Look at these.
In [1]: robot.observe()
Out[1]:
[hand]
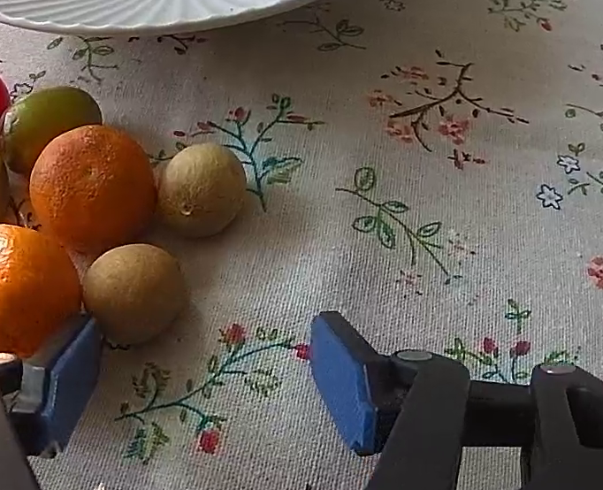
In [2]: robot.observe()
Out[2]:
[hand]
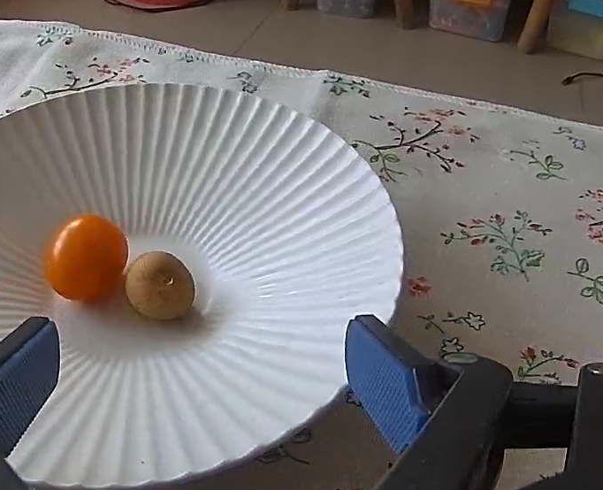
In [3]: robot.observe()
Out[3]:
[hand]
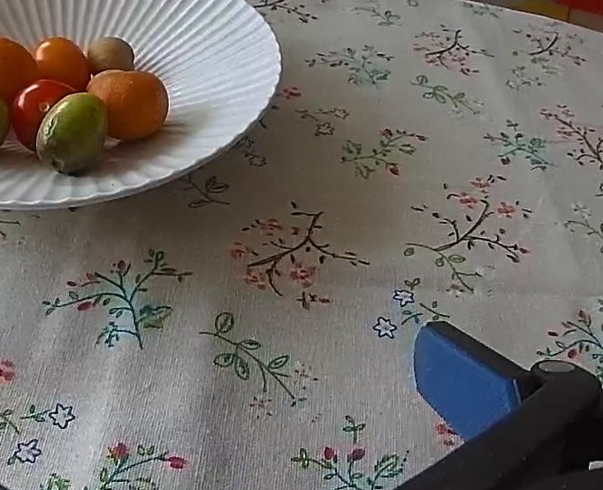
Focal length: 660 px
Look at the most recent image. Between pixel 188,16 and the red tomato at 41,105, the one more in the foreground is the red tomato at 41,105.
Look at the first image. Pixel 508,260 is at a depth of 18.7 cm.
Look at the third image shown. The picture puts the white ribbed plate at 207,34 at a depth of 32.5 cm.
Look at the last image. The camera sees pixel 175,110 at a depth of 29.7 cm.
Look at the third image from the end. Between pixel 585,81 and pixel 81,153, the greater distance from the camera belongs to pixel 585,81.
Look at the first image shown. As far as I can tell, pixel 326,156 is 20.1 cm from the camera.
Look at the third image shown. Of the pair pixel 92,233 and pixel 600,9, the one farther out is pixel 600,9.
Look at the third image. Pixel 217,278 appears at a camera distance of 25.3 cm.
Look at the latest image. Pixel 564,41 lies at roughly 43.5 cm from the camera.
